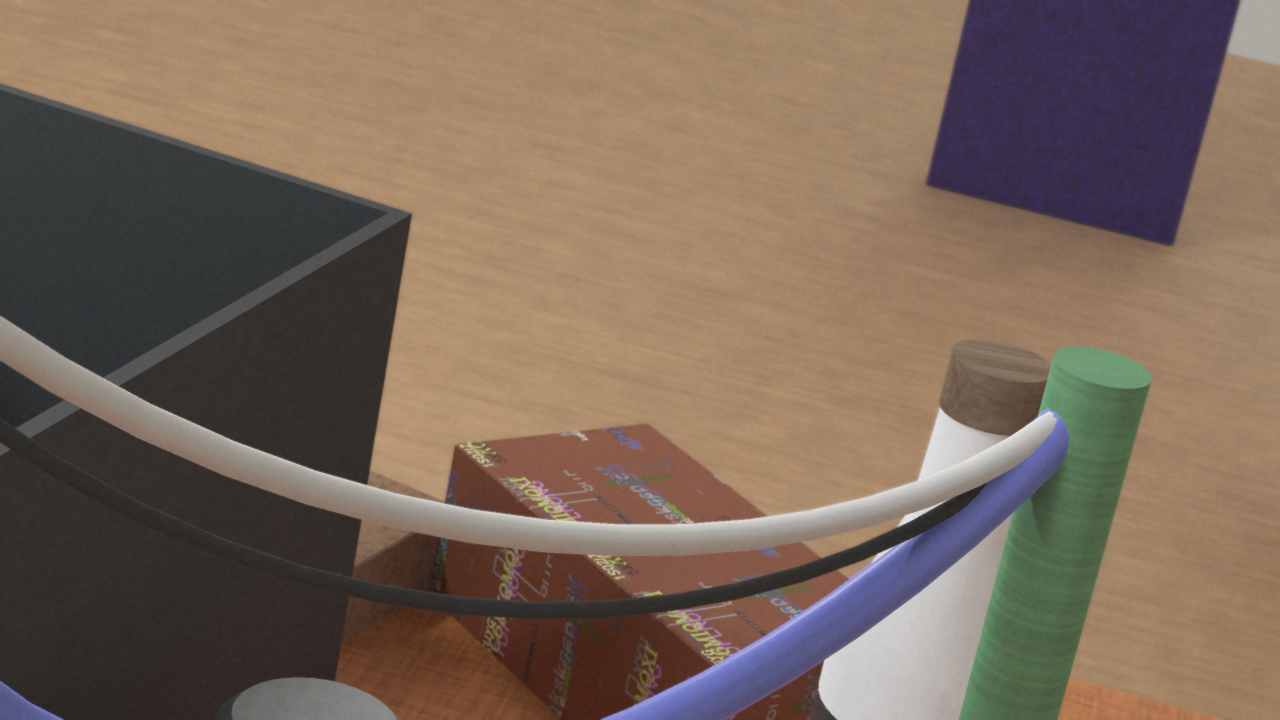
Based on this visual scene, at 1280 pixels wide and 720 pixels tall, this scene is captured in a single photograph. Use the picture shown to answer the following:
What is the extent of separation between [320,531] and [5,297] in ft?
0.460

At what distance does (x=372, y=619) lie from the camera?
1097mm

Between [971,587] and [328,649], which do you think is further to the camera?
[328,649]

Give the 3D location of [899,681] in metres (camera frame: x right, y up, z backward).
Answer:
(0.076, -0.094, -0.841)

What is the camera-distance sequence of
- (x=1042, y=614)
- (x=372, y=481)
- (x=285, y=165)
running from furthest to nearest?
(x=285, y=165)
(x=372, y=481)
(x=1042, y=614)

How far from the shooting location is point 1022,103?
4205 mm

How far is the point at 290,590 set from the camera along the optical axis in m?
0.885

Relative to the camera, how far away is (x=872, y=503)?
58.1cm

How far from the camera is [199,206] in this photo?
90.5 cm

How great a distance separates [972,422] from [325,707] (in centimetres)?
20.2

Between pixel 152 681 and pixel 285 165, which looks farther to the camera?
pixel 285 165

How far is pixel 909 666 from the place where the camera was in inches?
33.07

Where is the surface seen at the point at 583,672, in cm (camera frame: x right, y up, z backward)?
(-2.1, -11.4, -104.4)

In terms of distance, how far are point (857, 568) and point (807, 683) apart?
203.1cm

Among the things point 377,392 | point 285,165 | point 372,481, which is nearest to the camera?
point 377,392

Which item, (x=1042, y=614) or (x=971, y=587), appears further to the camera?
(x=971, y=587)

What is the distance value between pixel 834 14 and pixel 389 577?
4.080 m

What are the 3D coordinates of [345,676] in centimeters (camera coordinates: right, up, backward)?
(-10.9, -11.7, -106.0)

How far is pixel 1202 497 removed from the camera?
3382 mm

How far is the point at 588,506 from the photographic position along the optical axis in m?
1.075

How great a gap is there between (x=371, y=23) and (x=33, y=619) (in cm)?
385.1

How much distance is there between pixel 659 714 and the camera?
1.879 feet

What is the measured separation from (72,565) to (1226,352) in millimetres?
3258
